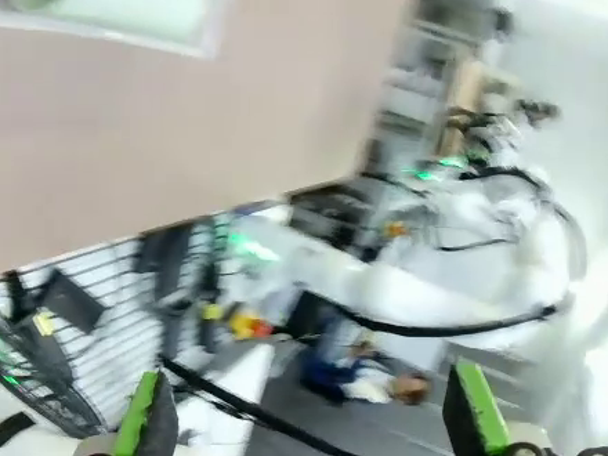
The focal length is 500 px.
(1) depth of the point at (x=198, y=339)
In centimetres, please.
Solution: 113cm
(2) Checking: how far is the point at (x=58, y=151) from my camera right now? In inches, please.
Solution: 16in
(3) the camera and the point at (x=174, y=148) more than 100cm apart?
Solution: No
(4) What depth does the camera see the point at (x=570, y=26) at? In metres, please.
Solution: 3.76m
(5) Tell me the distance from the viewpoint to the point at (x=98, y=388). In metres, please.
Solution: 0.84m
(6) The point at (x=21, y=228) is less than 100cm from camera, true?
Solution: Yes
